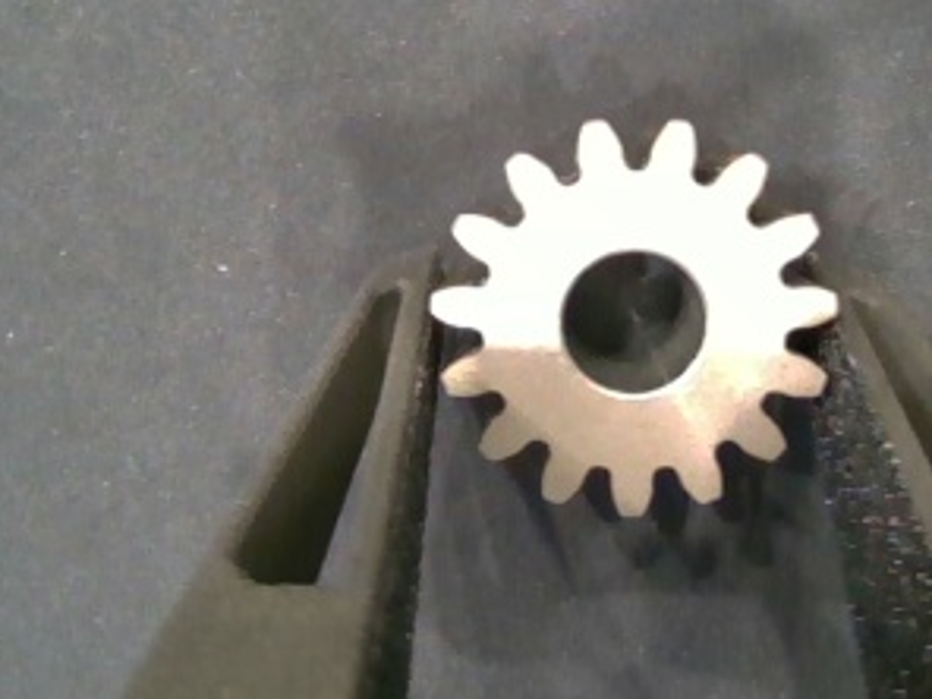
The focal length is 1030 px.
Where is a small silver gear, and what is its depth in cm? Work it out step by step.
Location: (628, 429)
Edge pixels: (436, 318), (832, 318)
Size in pixels = 832 - 436 = 396 px
Actual size ≈ 4.3 cm
Depth = focal length · actual size / size in pixels = 1030 · 4.3 / 396 = 11.2 cm
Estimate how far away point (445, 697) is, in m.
0.14
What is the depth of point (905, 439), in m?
0.09
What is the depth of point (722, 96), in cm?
12.6
